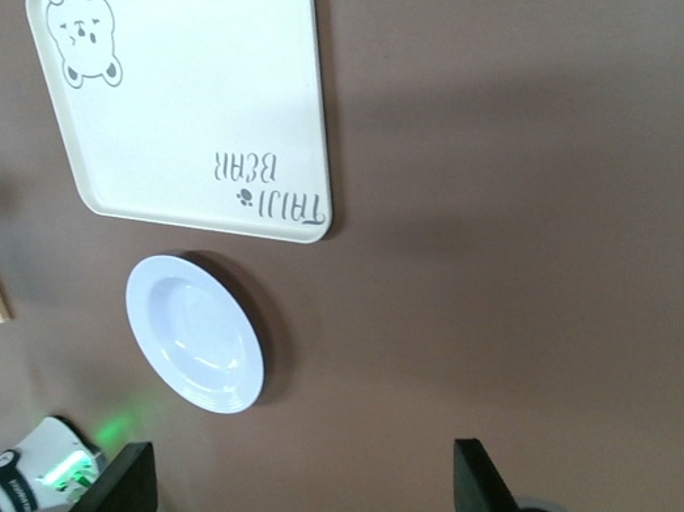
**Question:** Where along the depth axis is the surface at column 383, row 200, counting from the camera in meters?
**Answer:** 0.448m

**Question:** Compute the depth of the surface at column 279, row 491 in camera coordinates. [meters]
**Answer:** 0.708m

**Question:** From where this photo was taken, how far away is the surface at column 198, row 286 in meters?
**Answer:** 0.598m

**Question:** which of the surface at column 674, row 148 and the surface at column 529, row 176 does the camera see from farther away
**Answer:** the surface at column 529, row 176

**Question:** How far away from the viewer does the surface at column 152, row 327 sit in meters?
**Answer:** 0.663m

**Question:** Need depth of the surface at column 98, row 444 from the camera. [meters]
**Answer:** 0.960m

